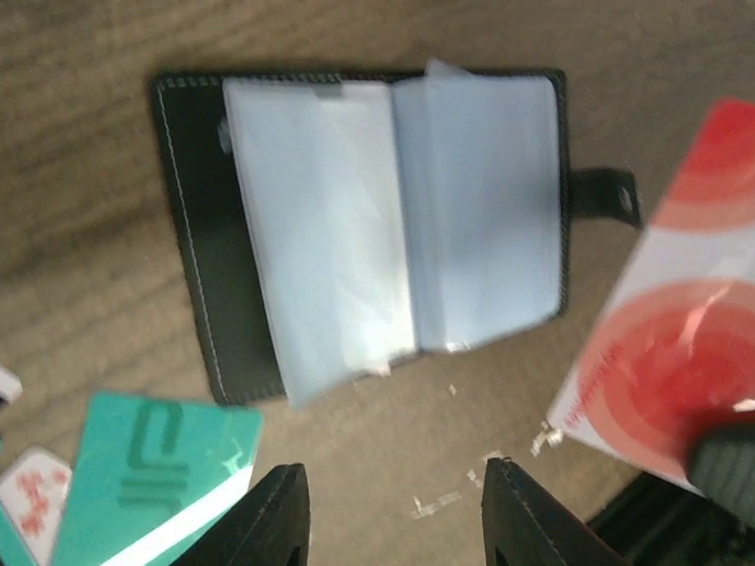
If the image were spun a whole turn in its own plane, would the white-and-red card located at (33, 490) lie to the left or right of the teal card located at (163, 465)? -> left
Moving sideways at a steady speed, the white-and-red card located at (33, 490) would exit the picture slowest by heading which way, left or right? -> right
